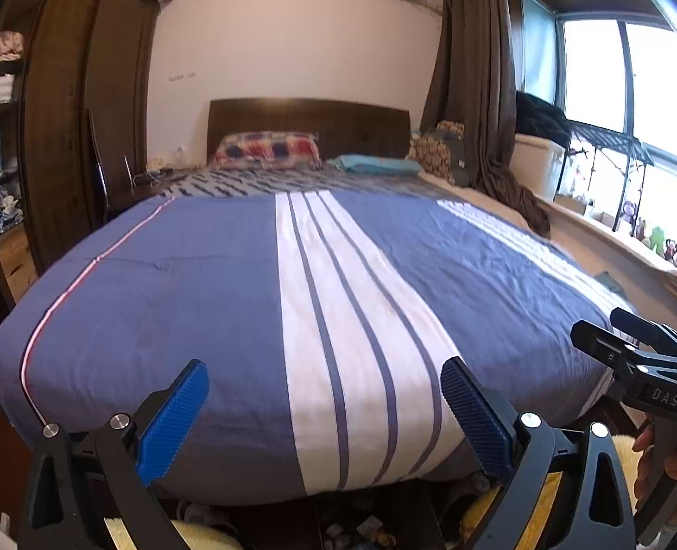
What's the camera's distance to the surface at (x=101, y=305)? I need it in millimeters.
316 millimetres.

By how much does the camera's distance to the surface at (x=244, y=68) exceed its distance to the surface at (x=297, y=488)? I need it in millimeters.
1322 millimetres.

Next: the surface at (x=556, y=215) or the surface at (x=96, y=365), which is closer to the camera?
The surface at (x=96, y=365).

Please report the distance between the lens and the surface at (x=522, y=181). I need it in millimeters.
1316 millimetres.

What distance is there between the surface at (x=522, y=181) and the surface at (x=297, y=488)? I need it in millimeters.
1708 millimetres.

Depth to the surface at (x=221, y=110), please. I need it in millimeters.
1651 millimetres.

